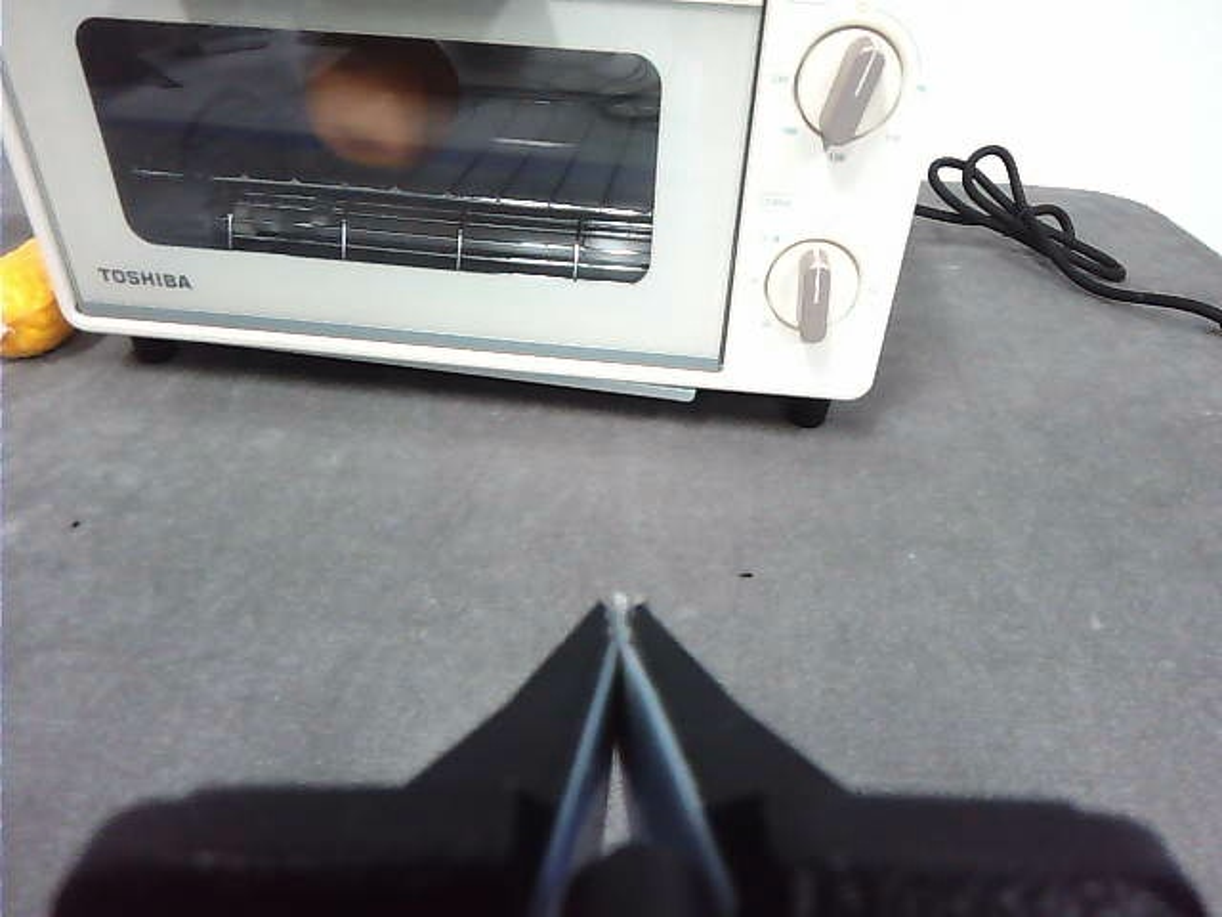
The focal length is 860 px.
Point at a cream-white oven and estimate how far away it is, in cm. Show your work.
Position in the image: (621, 195)
Edges: (25, 200), (913, 200)
Span in the image = 913 − 25 = 888 px
True span ≈ 35.7 cm
Depth = focal length × true span ÷ span in the image = 860 × 35.7 ÷ 888 = 34.6 cm
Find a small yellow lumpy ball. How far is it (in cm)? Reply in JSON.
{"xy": [35, 329], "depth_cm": 39.8}
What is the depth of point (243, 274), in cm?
36.7
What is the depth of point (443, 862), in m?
0.052
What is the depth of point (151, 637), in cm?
27.4
